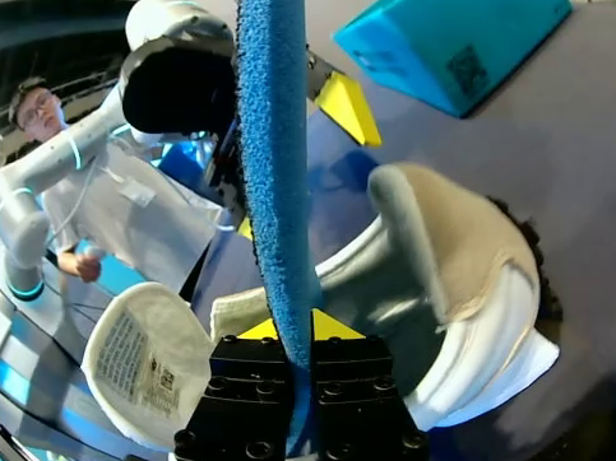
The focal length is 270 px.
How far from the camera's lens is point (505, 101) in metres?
0.19

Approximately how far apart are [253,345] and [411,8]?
0.906 ft

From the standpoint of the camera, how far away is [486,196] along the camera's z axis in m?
0.17

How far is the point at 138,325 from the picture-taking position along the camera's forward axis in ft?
0.32

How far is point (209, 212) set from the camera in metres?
0.89

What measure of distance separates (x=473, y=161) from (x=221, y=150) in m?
0.21

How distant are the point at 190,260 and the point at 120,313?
0.78 m

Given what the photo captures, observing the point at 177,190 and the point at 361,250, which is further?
the point at 177,190

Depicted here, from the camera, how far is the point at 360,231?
10.86 inches

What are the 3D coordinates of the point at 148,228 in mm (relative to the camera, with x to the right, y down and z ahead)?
(-503, 1, 745)

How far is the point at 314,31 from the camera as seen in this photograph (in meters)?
1.34

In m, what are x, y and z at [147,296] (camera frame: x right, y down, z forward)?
(-0.072, 0.031, 0.103)

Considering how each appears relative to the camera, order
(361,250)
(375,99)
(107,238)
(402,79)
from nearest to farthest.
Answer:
1. (361,250)
2. (402,79)
3. (375,99)
4. (107,238)

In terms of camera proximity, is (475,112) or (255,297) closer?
(255,297)

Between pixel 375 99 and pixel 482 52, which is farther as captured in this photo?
pixel 375 99

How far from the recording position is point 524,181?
0.481 ft

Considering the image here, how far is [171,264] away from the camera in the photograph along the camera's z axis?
2.546 feet

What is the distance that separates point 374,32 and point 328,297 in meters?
0.28

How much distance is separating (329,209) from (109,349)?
30.5 centimetres

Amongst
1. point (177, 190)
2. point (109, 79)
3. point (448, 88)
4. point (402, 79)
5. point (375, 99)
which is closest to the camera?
point (448, 88)

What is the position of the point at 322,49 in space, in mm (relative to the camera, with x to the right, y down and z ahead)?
(95, -1147, 1421)

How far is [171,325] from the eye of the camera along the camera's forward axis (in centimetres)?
11.3

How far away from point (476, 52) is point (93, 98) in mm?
7313
